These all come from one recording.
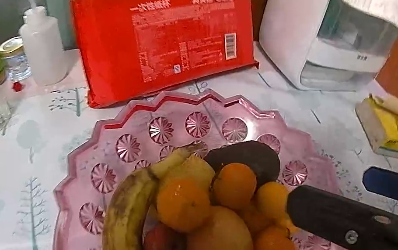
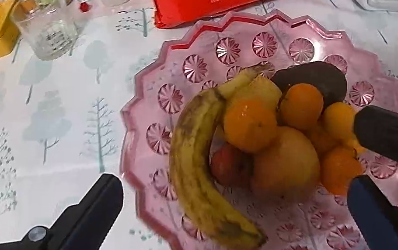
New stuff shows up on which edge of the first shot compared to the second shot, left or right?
right

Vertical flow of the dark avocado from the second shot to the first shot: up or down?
down

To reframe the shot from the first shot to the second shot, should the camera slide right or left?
left

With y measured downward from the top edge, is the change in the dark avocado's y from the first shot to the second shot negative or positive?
negative

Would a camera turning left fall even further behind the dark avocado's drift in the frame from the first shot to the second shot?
yes

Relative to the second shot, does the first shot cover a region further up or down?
up

